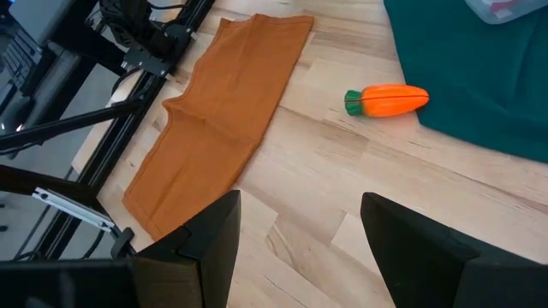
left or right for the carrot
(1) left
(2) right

2

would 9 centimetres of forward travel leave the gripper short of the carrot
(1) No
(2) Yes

2

